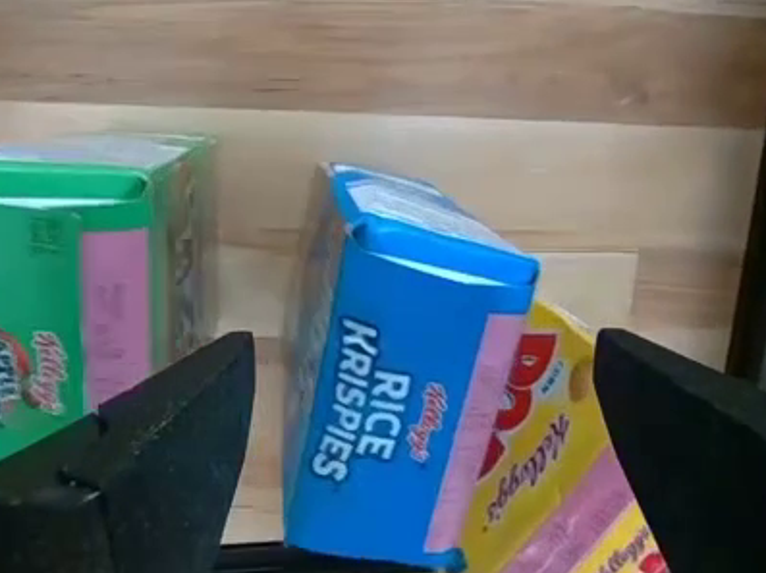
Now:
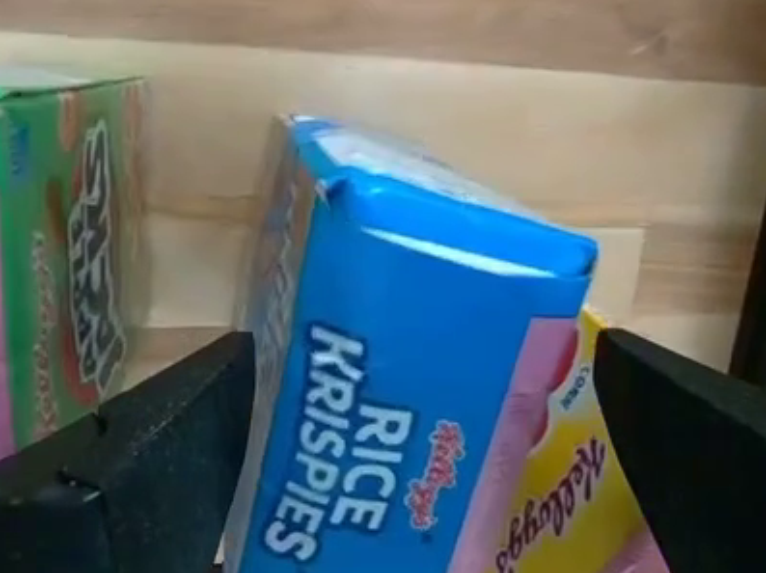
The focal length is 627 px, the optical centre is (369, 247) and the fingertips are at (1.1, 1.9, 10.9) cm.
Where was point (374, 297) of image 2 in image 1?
[384, 299]
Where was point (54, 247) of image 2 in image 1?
[169, 269]
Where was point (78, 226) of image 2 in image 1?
[180, 255]
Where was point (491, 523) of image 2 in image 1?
[469, 460]
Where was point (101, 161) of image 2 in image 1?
[192, 207]
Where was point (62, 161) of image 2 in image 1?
[175, 210]
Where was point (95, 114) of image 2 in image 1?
[189, 173]
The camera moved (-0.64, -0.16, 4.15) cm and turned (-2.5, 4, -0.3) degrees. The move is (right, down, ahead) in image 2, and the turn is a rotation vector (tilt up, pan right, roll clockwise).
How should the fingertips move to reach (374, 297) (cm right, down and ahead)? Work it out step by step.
Match in image 1: (384, 299)
Lens distortion: small
Without the rotation = (384, 299) rotated by (2.5, -4, 0.3) degrees = (340, 272)
Parallax in x = 340 - 374 = -34 px
Pixels from centre = 340 - 369 = -29 px
Depth = (focal length × move right - pixels from centre × move ahead) / parallax = (627 × (-0.64) - (-29) × 4.15) / (-34) = (-401.28 - (-120.35)) / (-34) = -280.93 / (-34) = 8.3 cm
Right of the camera = (x - centre x) × depth / focal length = (374 - 369) × 8.3 / 627 = 0.1 cm
Down from the camera = (y - centre y) × depth / focal length = (297 - 247) × 8.3 / 627 = 0.7 cm
From the fingertips = (right, down, depth) - fingertips = (0.1, 0.7, 8.3) - (1.1, 1.9, 10.9) = (-1.0, -1.2, -2.6) cm
If I closed now, would that point be between the fingertips? no
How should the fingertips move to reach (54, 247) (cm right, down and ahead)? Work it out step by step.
Match in image 1: (169, 269)
Lens distortion: small
Without the rotation = (169, 269) rotated by (2.5, -4, 0.3) degrees = (120, 241)
Parallax in x = 120 - 54 = 66 px
Pixels from centre = 120 - 369 = -249 px
Depth = (focal length × move right - pixels from centre × move ahead) / parallax = (627 × (-0.64) - (-249) × 4.15) / 66 = (-401.28 - (-1033.35)) / 66 = 632.07 / 66 = 9.6 cm
Right of the camera = (x - centre x) × depth / focal length = (54 - 369) × 9.6 / 627 = -4.8 cm
Down from the camera = (y - centre y) × depth / focal length = (247 - 247) × 9.6 / 627 = 0.0 cm
From the fingertips = (right, down, depth) - fingertips = (-4.8, 0.0, 9.6) - (1.1, 1.9, 10.9) = (-5.9, -1.9, -1.3) cm
If I closed now, would that point be between the fingertips? no
